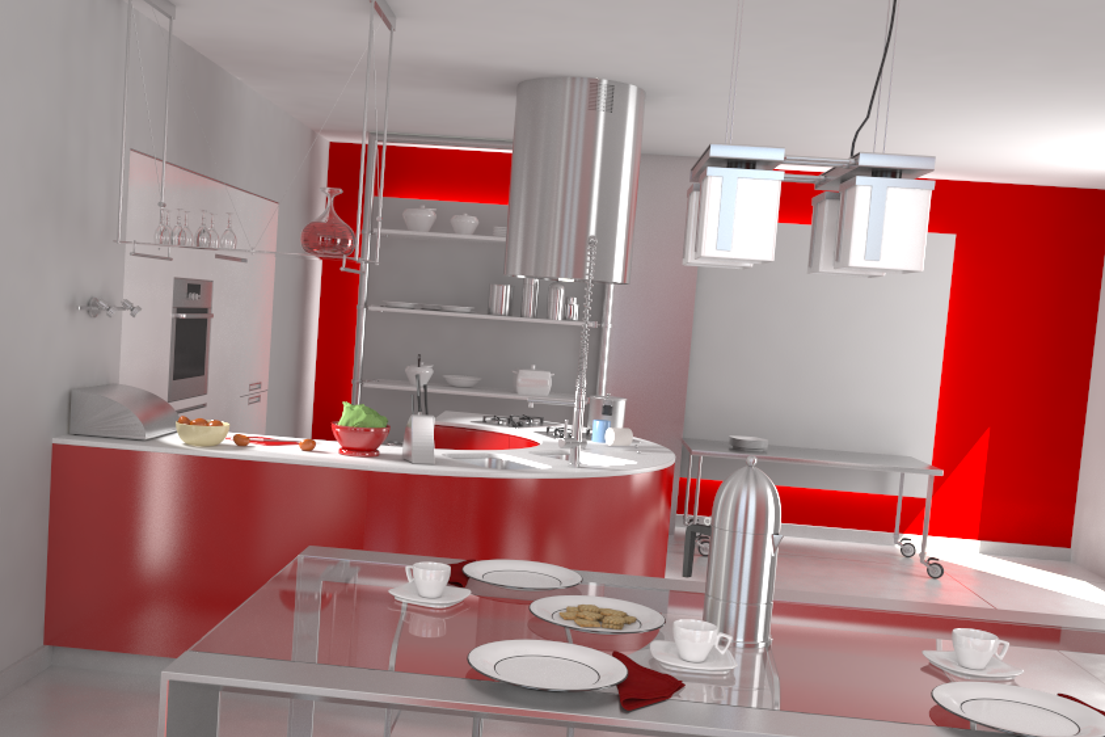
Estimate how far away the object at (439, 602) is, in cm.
190.9
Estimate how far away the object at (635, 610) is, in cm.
184.4
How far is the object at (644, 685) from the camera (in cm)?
154.7
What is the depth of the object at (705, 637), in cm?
165.2
